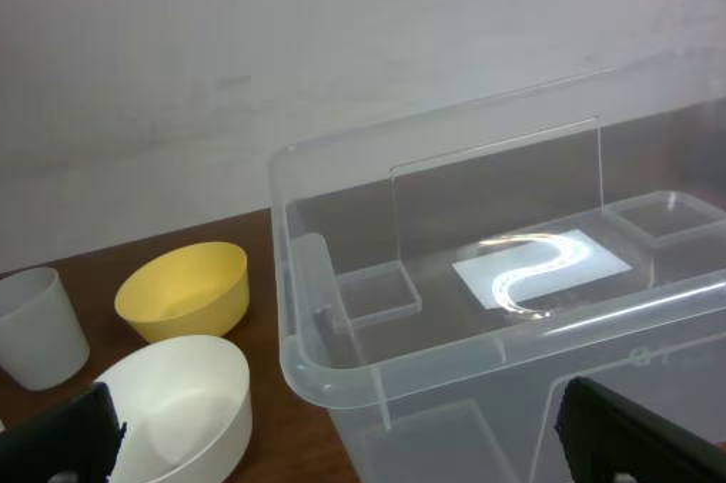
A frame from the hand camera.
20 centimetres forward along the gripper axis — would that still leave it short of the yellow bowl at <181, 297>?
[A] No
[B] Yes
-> [B] Yes
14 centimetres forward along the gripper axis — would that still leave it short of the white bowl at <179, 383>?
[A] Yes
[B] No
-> [A] Yes
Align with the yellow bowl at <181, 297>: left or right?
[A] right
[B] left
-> [B] left
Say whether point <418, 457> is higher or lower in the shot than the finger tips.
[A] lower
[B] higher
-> [A] lower
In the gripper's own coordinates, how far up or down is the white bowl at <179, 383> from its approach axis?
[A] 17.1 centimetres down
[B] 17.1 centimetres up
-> [A] 17.1 centimetres down
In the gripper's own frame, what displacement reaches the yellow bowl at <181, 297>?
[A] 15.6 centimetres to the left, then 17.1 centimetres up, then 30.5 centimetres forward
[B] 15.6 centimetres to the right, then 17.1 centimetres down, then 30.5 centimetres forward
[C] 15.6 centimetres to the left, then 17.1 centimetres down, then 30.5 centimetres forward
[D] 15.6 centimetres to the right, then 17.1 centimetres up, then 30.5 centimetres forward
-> [C] 15.6 centimetres to the left, then 17.1 centimetres down, then 30.5 centimetres forward
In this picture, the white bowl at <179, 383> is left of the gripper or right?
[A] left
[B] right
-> [A] left
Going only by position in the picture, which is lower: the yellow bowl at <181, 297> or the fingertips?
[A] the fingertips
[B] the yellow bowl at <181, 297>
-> [A] the fingertips
